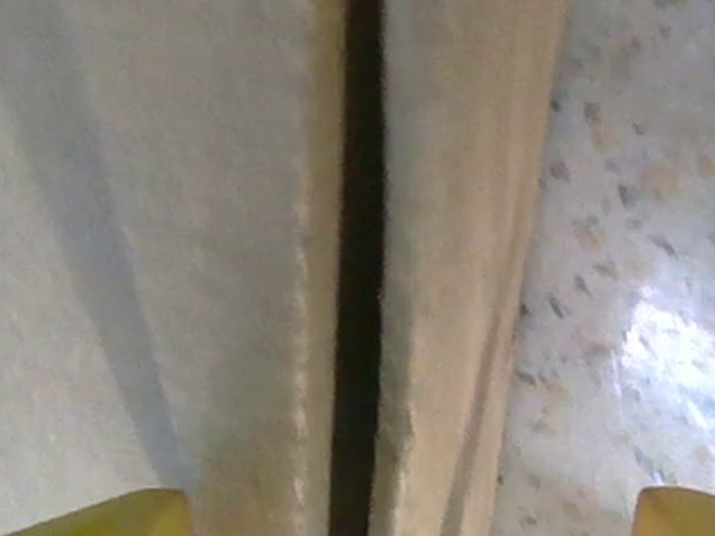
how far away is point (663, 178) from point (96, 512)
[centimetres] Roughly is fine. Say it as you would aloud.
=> Seven centimetres
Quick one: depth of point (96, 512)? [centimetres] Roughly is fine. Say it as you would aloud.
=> Nine centimetres
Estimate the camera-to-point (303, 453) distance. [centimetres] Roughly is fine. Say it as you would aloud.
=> Nine centimetres
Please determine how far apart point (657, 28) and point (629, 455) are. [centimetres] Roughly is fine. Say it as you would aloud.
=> Six centimetres
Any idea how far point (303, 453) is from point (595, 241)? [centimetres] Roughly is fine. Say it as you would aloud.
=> Four centimetres
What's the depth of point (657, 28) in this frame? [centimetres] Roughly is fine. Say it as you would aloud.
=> Nine centimetres
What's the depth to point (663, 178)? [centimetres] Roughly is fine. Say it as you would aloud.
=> Ten centimetres
